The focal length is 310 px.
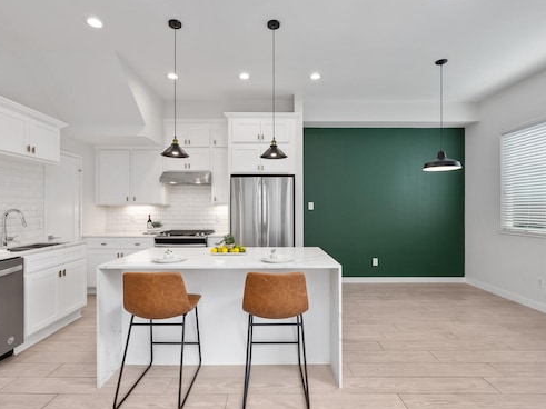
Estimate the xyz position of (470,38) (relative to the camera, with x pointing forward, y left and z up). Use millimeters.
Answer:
(3192, -2012, 1689)

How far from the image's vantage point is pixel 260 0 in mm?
2599

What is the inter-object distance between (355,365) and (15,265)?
304 cm

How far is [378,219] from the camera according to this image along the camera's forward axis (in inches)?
212

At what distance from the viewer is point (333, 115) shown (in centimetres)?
508

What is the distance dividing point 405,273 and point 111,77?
208 inches

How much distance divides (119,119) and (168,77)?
0.93 m

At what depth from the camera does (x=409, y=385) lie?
7.58ft

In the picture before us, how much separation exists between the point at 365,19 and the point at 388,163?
2.95 metres

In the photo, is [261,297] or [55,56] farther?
[55,56]

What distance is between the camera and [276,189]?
4.49 metres

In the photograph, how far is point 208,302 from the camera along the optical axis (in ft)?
8.53

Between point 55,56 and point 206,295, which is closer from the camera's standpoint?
point 206,295

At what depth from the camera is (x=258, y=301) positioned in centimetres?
212

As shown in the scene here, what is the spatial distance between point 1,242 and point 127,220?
6.35 feet

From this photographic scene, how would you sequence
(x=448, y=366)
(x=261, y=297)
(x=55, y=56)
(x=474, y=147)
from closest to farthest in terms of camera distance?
(x=261, y=297) → (x=448, y=366) → (x=55, y=56) → (x=474, y=147)

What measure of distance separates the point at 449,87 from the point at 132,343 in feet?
16.6

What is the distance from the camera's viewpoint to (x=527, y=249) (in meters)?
4.20

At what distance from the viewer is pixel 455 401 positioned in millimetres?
2118

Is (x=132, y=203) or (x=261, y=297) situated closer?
(x=261, y=297)

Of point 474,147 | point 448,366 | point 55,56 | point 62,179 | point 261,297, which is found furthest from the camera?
point 474,147

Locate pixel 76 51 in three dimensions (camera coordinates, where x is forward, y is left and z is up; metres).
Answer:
(3.40, 2.16, 1.68)

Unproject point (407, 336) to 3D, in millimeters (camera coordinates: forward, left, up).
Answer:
(3198, -1385, -1357)
